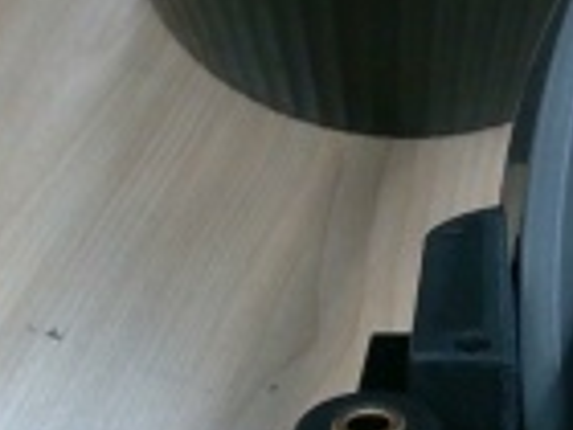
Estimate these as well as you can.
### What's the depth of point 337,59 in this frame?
259 mm, roughly.

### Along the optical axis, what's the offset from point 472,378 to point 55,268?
It's 215 mm deeper.

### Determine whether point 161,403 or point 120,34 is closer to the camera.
It's point 161,403.

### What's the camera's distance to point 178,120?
308 mm.

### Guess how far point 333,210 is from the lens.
It's roughly 287 mm from the lens.

